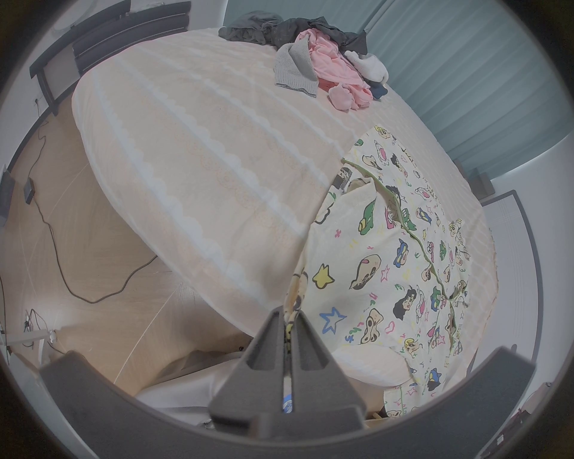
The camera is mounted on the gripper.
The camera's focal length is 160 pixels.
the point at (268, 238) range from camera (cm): 14.9
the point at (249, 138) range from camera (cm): 17.3
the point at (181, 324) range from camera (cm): 41.0
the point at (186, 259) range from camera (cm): 14.1
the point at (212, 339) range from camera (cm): 42.7
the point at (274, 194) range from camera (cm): 16.2
